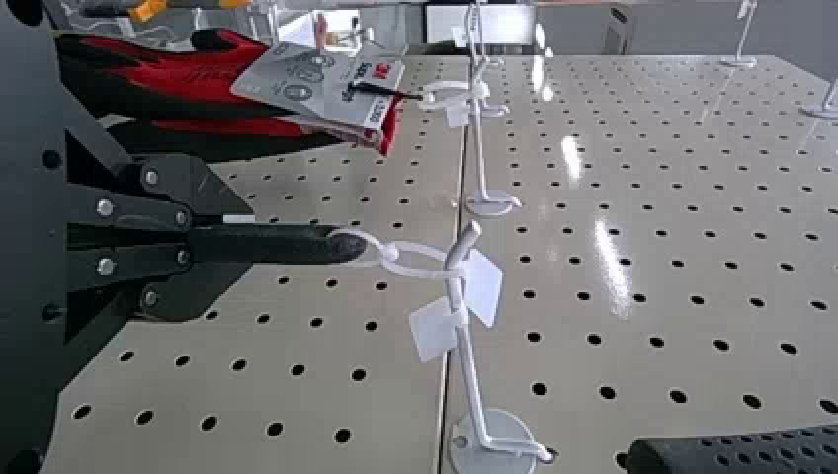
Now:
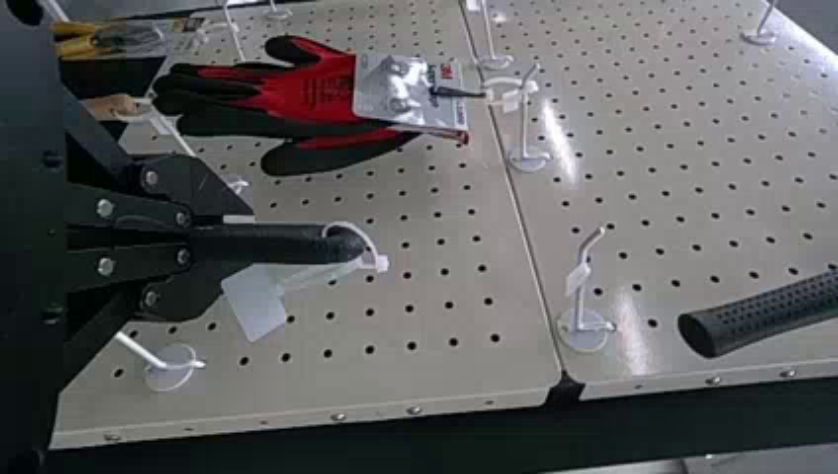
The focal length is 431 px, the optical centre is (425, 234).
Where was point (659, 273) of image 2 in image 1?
[651, 375]
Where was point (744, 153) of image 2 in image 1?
[805, 227]
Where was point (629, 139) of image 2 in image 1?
[635, 196]
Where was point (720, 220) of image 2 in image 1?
[764, 309]
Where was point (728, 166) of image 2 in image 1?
[780, 241]
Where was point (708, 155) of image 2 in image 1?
[749, 224]
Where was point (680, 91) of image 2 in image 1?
[714, 154]
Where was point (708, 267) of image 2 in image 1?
[740, 380]
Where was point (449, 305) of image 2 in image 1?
[301, 371]
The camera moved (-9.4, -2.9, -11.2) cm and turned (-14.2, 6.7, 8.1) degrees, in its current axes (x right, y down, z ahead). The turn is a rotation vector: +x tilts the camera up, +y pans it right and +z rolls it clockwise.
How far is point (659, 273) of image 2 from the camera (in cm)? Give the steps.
In image 1: (651, 375)
Lens distortion: small
With the camera's turn undone = (651, 375) rotated by (14.2, -6.7, -8.1) degrees = (592, 233)
Parallax in x = 592 - 659 = -67 px
Pixels from centre = 592 - 425 = 167 px
Depth = (focal length · move right - pixels from centre · move ahead) / parallax = (431 · (-9.4) - 167 · (-11.2)) / (-67) = (-4051.4 - (-1870.4)) / (-67) = -2181 / (-67) = 32.6 cm
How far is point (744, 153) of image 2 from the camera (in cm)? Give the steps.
In image 1: (805, 227)
Lens distortion: small
With the camera's turn undone = (805, 227) rotated by (14.2, -6.7, -8.1) degrees = (727, 74)
Parallax in y = 74 - 153 = -79 px
Pixels from centre = 74 - 234 = -160 px
Depth = (focal length · move down - pixels from centre · move ahead) / parallax = (431 · (-2.9) - (-160) · (-11.2)) / (-79) = (-1249.9 - 1792) / (-79) = -3041.9 / (-79) = 38.5 cm
